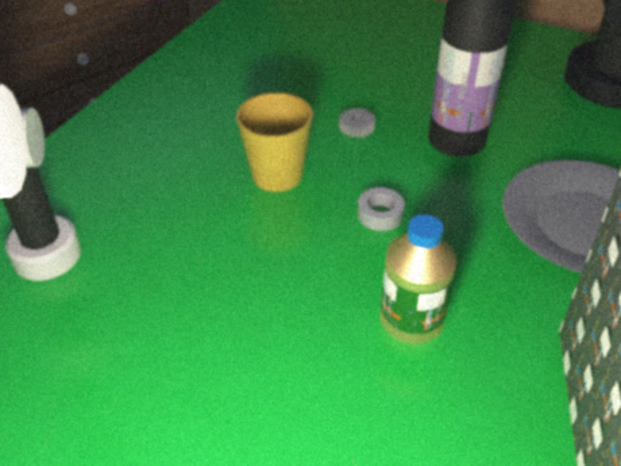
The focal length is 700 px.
Question: Please determine how far apart the spot at pixel (516, 200) and the bottle at (417, 281) are. I need it in centimeters. A rough figure will do. Answer in a sentence.
Answer: The vector from the spot at pixel (516, 200) to the bottle at (417, 281) has a length of 25 cm.

Question: Please determine how far apart the spot at pixel (478, 118) and the spot at pixel (45, 224) are. I need it in centimeters. A rough figure will do. Answer in a sentence.
Answer: The vector from the spot at pixel (478, 118) to the spot at pixel (45, 224) has a length of 51 cm.

Question: Please determine how far apart the spot at pixel (601, 447) and the spot at pixel (38, 199) are. I need it in centimeters. A rough figure will do. Answer in a sentence.
Answer: The vector from the spot at pixel (601, 447) to the spot at pixel (38, 199) has a length of 55 cm.

Question: Please determine how far apart the spot at pixel (107, 165) and the spot at pixel (311, 104) are. I need it in centimeters. A rough figure will do. Answer in a sentence.
Answer: The vector from the spot at pixel (107, 165) to the spot at pixel (311, 104) has a length of 29 cm.

